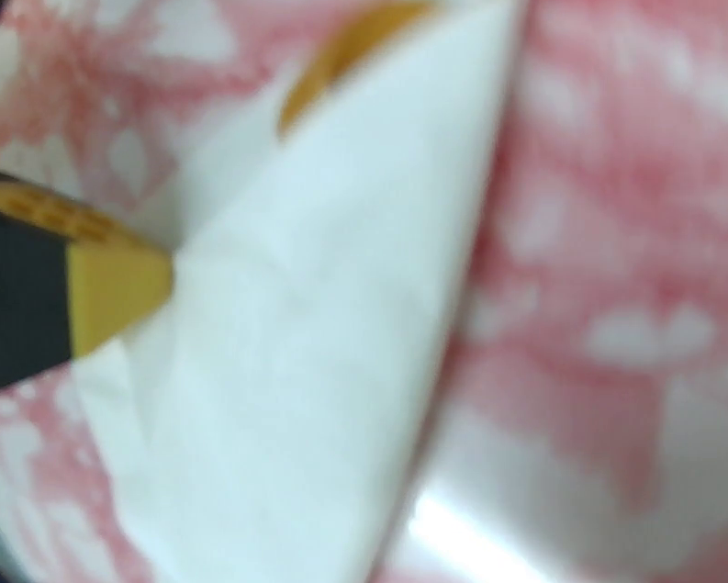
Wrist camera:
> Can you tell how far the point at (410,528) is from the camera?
about 14.5 cm
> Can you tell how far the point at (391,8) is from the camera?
about 15.4 cm
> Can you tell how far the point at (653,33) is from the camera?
about 12.3 cm
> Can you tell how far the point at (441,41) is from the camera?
about 13.7 cm
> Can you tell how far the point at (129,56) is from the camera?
about 21.6 cm
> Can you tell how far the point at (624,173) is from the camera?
about 12.6 cm
